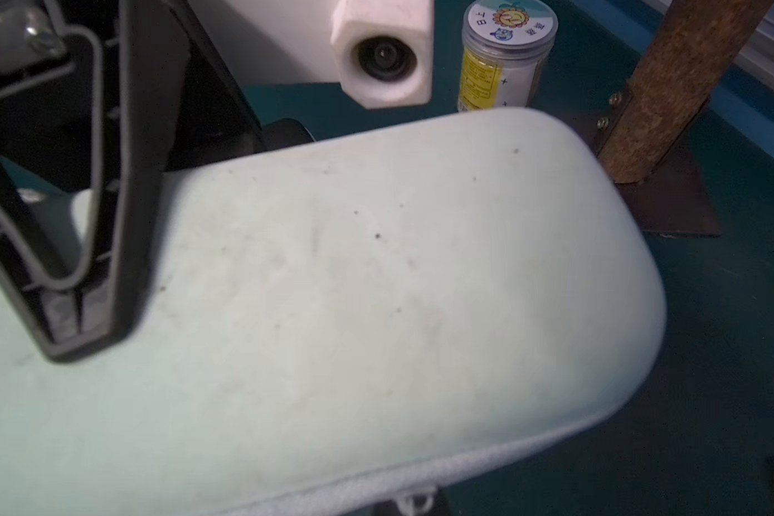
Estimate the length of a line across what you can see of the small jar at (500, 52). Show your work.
Real size ~ 7.7 cm
Edges: (463, 51), (548, 54)
Apparent size = sqrt((548 - 463)**2 + (54 - 51)**2) = 85 px
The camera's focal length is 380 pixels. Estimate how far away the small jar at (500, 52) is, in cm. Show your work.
Distance = focal length * real size / apparent size = 380 * 7.7 / 85 = 34.4 cm
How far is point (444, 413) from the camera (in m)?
0.070
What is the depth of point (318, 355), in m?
0.071
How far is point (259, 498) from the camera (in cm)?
7.0
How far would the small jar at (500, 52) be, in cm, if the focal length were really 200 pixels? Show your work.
Distance = focal length * real size / apparent size = 200 * 7.7 / 85 = 18.1 cm
